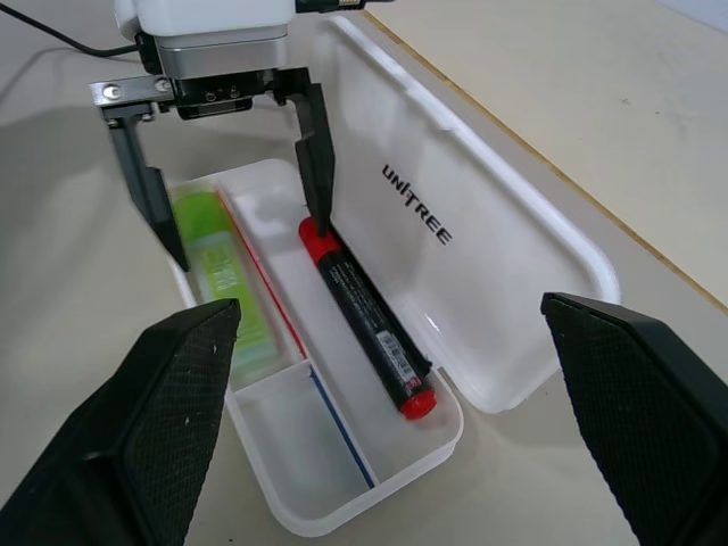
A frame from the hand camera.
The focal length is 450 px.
[request] Find the depth of the point at (466, 269). (in mm) Leave out the unit.
[reply] 189
[request] Hey, which is nearer the camera, the point at (245, 185) or the point at (319, 89)?
[reply] point at (319, 89)
[request] Let me know the depth of the point at (656, 74). (in mm) Leave out the unit.
[reply] 462
[request] Am I right that the point at (611, 403) is closer to the camera than the point at (521, 228), or not? (yes/no)
[reply] yes
[request] What's the as-the-crow-flies distance from the point at (245, 185) to the point at (656, 74)? (in mm) Leave out the unit.
[reply] 461
[request] What is the depth value of the point at (575, 249)? (in mm) Leave out the unit.
[reply] 141
[request] How distant is the point at (611, 403) from the point at (466, 269)? (in mm) Leave out the unit.
[reply] 116
